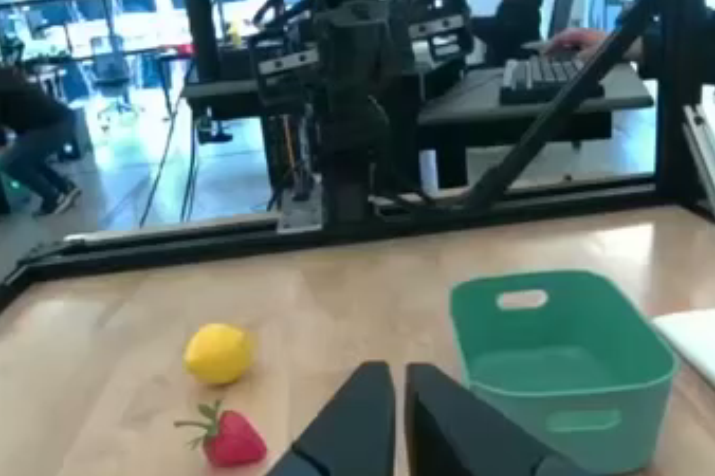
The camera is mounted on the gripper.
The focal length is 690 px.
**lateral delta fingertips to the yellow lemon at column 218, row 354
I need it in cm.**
left 10

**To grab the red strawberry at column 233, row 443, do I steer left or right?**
left

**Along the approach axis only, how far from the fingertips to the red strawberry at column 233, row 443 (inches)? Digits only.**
9

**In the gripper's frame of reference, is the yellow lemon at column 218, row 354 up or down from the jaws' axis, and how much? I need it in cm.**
down 16

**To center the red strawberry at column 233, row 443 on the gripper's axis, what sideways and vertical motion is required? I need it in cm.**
left 7, down 16

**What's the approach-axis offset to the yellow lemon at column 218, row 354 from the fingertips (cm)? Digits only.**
33

